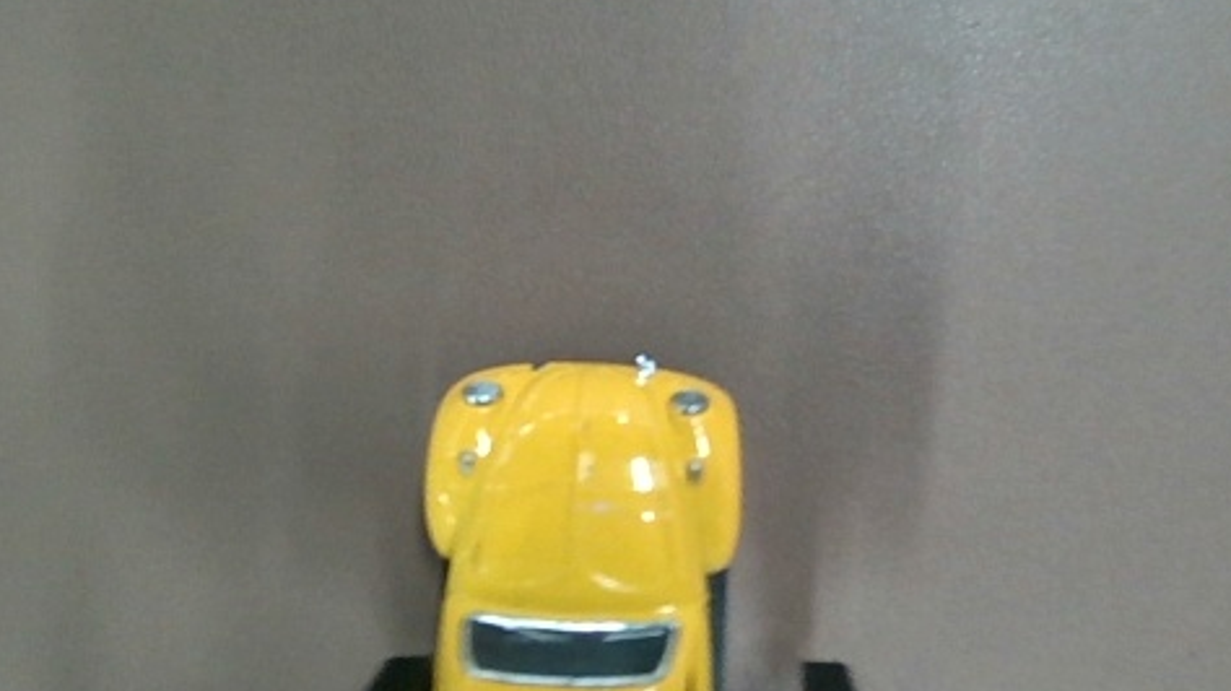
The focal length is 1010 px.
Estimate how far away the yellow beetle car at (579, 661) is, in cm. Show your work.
Actual span ≈ 3.7 cm
Endpoints: (435, 659), (718, 663)
Span in the image = √((718 - 435)² + (663 - 659)²) = 283 px
Depth = focal length × actual span / span in the image = 1010 × 3.7 / 283 = 13.2 cm
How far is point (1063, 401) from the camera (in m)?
0.167
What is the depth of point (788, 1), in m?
0.161
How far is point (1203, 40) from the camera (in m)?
0.164
